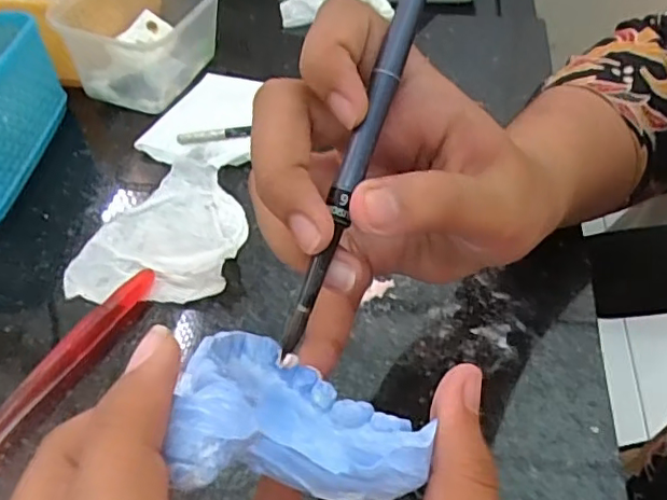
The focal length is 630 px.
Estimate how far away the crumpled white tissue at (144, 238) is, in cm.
33.2
